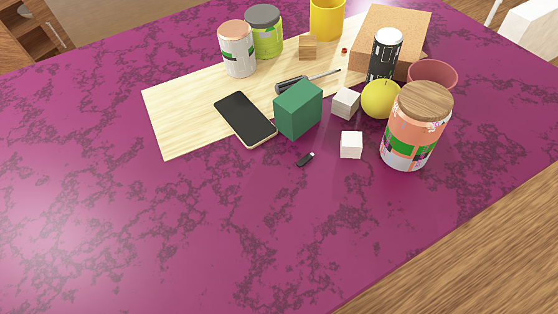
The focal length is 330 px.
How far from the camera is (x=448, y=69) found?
0.63m

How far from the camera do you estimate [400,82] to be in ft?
2.38

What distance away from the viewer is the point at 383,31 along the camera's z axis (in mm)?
618

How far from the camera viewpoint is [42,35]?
1.86 metres

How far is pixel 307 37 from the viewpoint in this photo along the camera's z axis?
77.2 cm

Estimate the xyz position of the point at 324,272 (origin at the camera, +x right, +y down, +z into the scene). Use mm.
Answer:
(69, 178, 500)

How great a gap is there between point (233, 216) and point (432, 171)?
36.7 cm

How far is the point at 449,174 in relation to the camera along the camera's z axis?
584 mm

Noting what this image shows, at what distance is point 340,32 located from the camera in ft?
2.68

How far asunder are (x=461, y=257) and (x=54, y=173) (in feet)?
4.48

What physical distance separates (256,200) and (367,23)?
0.50 meters

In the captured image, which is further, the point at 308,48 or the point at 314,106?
the point at 308,48

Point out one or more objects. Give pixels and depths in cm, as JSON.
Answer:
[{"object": "cube", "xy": [350, 144], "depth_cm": 59.0}, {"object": "box", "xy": [396, 19], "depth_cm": 76.7}, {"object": "jar", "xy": [265, 30], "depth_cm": 73.0}, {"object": "screwdriver", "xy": [290, 82], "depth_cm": 70.8}]

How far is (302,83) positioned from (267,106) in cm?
11.4

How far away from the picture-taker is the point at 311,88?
0.61 metres

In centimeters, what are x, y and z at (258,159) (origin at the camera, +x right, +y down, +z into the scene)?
(-3.9, 0.5, 63.0)

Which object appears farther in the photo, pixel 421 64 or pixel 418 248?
pixel 421 64

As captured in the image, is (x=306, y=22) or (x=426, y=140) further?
(x=306, y=22)
